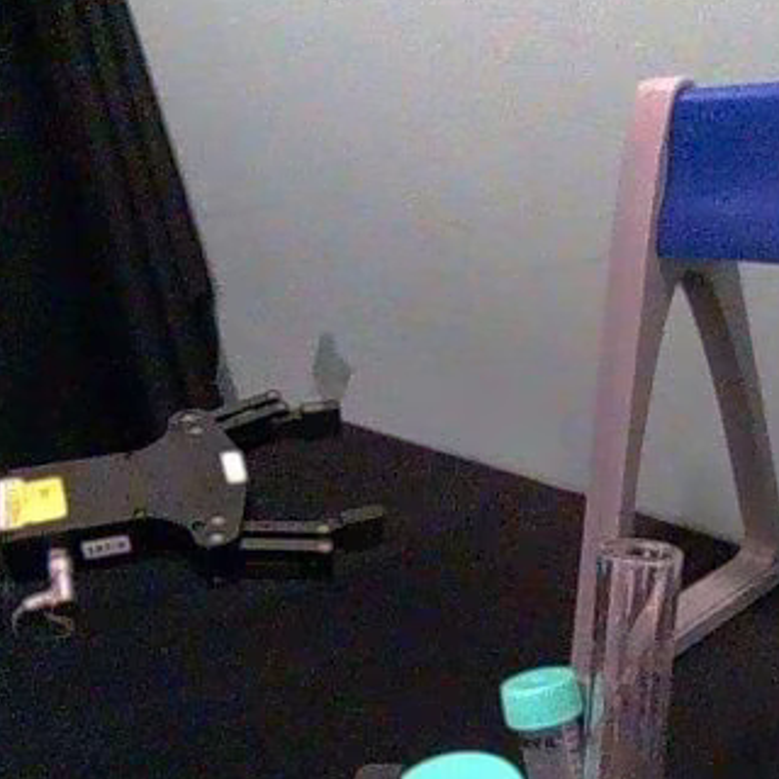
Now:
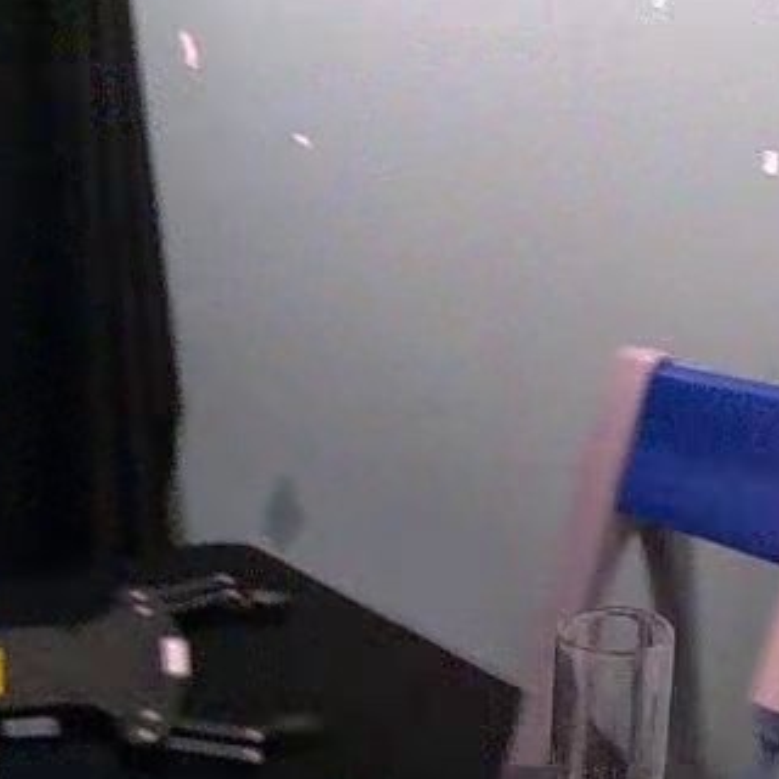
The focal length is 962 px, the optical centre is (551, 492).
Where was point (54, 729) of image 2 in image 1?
[127, 546]
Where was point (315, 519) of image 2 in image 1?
[357, 369]
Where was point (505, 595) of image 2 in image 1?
[558, 405]
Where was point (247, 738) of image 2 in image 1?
[315, 532]
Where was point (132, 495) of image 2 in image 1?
[179, 382]
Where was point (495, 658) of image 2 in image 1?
[558, 472]
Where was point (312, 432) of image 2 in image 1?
[342, 280]
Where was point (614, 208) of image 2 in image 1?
out of view
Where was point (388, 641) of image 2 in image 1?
[449, 473]
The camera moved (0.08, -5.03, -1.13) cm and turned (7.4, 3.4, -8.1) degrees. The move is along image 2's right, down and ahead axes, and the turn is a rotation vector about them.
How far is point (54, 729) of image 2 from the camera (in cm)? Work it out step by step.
Same point in image 1: (127, 546)
Lens distortion: small
Corrected for the turn = (127, 546) rotated by (-7.4, -3.4, 8.1) degrees = (39, 608)
Parallax in y = 608 - 729 = -121 px
Pixels from centre = 608 - 492 = 116 px
Depth = (focal length * move down - pixels from centre * move ahead) / parallax = (962 * (-5.03) - 116 * (-1.13)) / (-121) = (-4838.86 - (-131.08)) / (-121) = -4707.78 / (-121) = 38.9 cm
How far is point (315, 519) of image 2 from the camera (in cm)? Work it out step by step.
Same point in image 1: (357, 369)
Lens distortion: small
Corrected for the turn = (357, 369) rotated by (-7.4, -3.4, 8.1) degrees = (310, 463)
Parallax in y = 463 - 519 = -56 px
Pixels from centre = 463 - 492 = -29 px
Depth = (focal length * move down - pixels from centre * move ahead) / parallax = (962 * (-5.03) - (-29) * (-1.13)) / (-56) = (-4838.86 - 32.77) / (-56) = -4871.63 / (-56) = 87.0 cm
